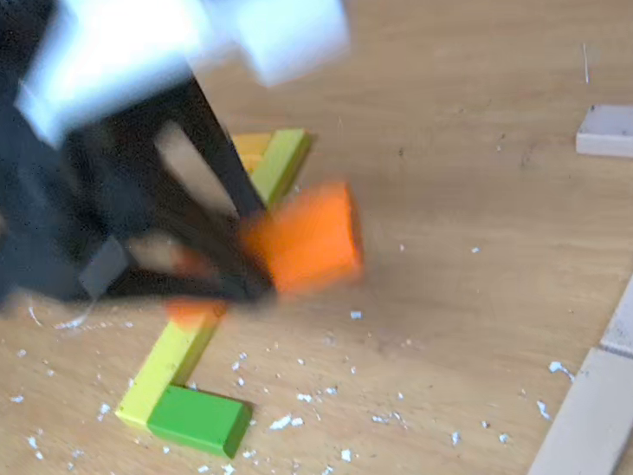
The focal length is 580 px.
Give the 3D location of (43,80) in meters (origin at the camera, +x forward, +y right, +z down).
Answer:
(0.166, -0.078, -0.041)

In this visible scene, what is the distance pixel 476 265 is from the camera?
14.69 inches

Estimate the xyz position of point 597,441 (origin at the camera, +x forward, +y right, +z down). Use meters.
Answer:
(0.266, 0.125, 0.087)

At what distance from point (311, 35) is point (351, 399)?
0.732 ft

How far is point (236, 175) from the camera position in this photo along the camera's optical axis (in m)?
0.213

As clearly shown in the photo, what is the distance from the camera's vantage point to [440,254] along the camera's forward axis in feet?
1.274

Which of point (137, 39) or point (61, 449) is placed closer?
point (137, 39)

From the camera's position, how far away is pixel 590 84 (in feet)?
1.504

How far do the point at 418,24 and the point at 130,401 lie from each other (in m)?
0.422

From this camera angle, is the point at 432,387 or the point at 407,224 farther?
the point at 407,224

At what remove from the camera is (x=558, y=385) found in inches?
11.97

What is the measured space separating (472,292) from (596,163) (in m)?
0.119

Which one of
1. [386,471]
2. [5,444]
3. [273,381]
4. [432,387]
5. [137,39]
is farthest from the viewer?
[5,444]

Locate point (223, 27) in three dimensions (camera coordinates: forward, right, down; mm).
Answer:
(153, -24, -48)

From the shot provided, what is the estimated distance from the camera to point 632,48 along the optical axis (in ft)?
1.550

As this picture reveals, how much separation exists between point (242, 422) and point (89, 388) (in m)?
0.137

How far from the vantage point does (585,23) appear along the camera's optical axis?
0.511 meters

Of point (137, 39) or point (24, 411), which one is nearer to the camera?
point (137, 39)

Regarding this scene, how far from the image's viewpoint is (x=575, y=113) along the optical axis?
442 mm

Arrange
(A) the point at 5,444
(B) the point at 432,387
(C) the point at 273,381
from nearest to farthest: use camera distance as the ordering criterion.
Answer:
1. (B) the point at 432,387
2. (C) the point at 273,381
3. (A) the point at 5,444

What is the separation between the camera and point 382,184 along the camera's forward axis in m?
0.453

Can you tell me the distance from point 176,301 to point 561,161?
0.298 metres

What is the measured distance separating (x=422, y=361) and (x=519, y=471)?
78mm
